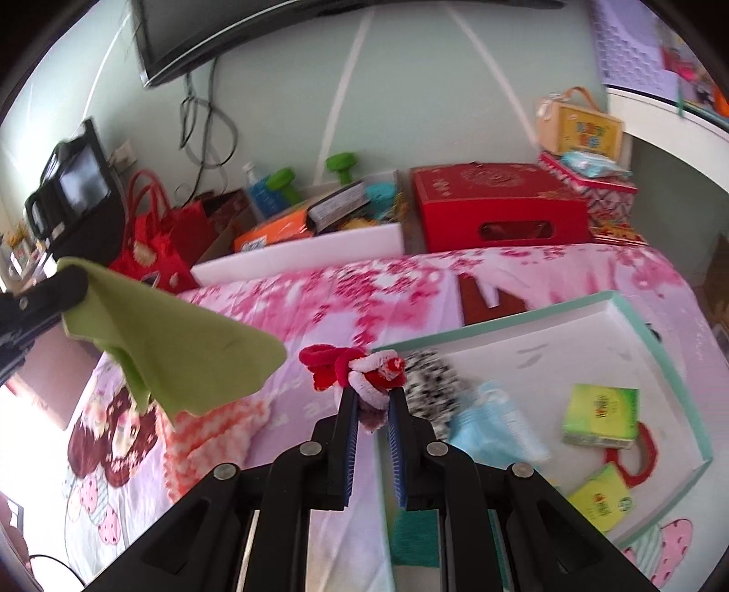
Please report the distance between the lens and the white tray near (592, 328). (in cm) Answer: About 23.5 cm
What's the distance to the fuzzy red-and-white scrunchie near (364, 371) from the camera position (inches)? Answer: About 4.7 in
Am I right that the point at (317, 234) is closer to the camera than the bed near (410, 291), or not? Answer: No
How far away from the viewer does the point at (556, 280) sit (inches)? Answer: About 11.6 in
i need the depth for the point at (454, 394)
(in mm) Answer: About 203 mm
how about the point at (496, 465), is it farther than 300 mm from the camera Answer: No
